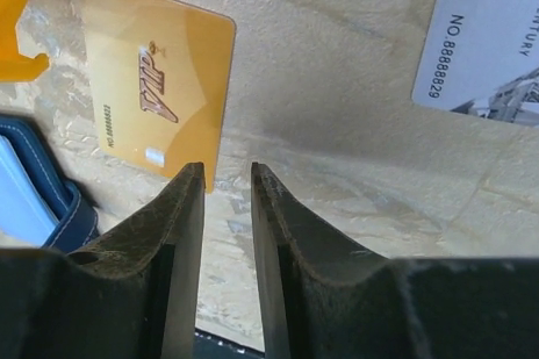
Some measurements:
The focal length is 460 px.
If the aim is to nudge the grey card @ x=508, y=47 so it ends up further from the amber credit card @ x=159, y=50, should the gripper contact the grey card @ x=508, y=47 on its left or right side from the camera's perspective?
Answer: left
A cursor meant for the grey card @ x=508, y=47 was placed on the amber credit card @ x=159, y=50 by mistake. Which direction, as seen in this photo, corrects it: right or left?
Answer: right
